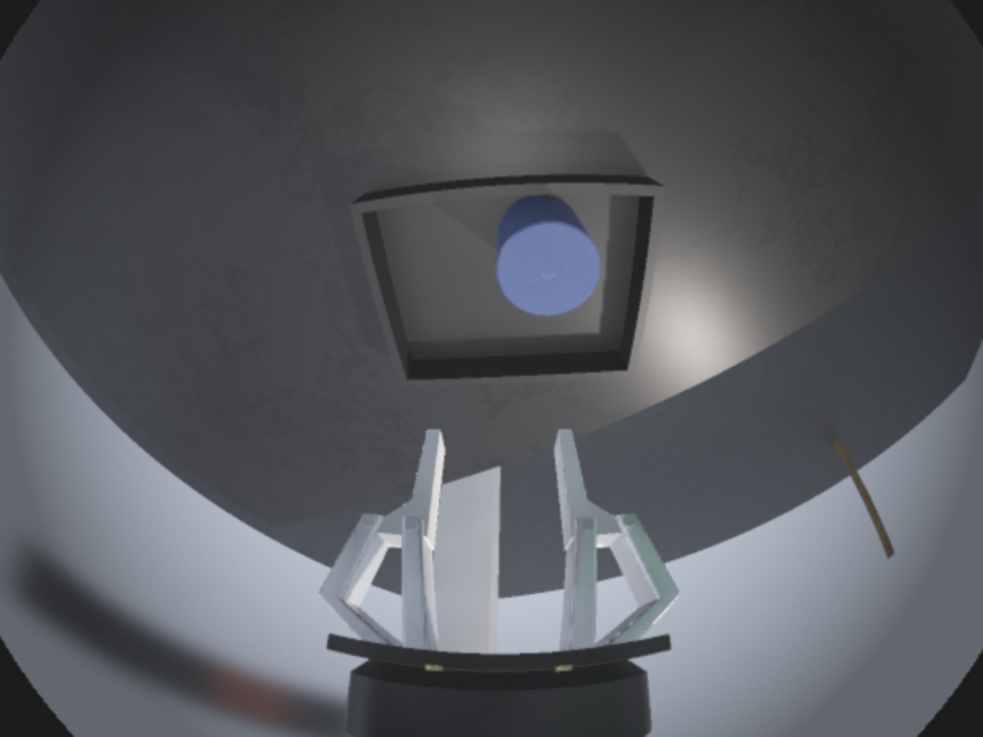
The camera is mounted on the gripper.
Does the cylinder at (544, 256) lie closer than 70 millimetres to the tips of the claw? Nope.
How far would my fingertips travel in a straight line to get to the tray at (463, 298) in mm? No need to be exact. Approx. 144 millimetres.
Would you say the point at (792, 227) is less than 100 millimetres from the gripper's fingertips? Nope.
Identify whether the point at (867, 237) is left or right of the gripper in the image. Right.
Operator check: the point at (685, 378) left or right of TCP? Right.
